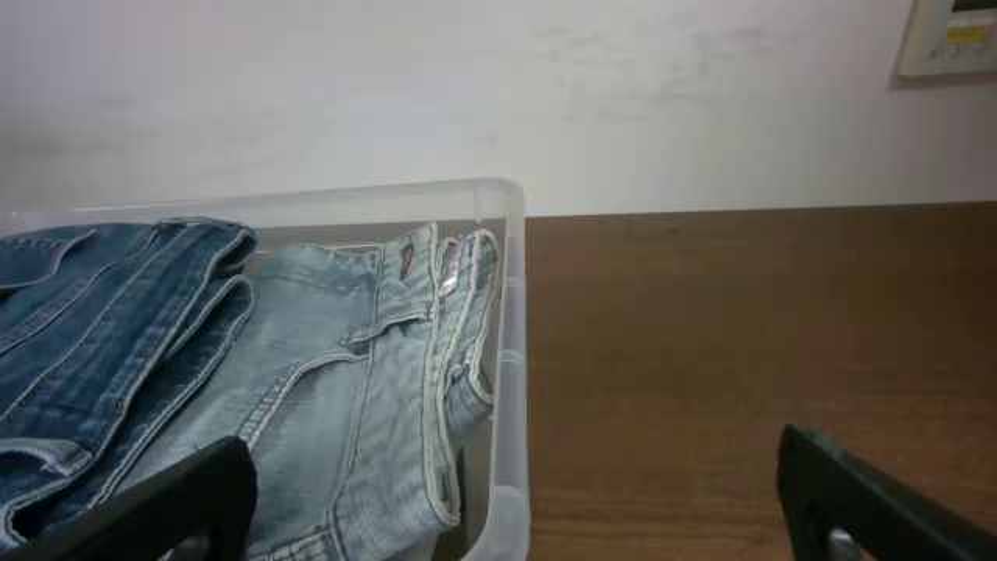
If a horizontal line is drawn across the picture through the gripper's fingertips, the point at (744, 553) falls below it.
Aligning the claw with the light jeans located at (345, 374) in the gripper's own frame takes 73 mm left and 74 mm down.
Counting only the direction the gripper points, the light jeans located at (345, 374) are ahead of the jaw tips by 132 mm.
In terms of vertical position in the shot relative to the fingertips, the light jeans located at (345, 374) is further up.
